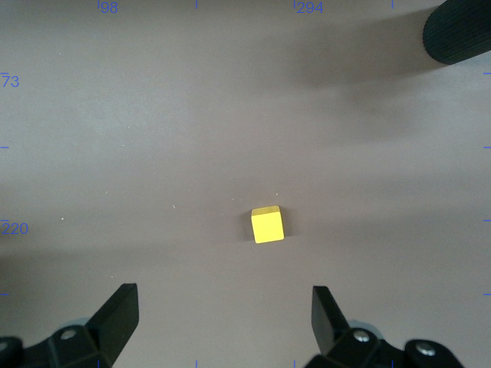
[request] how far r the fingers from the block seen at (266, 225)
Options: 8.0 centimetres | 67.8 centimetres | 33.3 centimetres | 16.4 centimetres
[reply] 33.3 centimetres
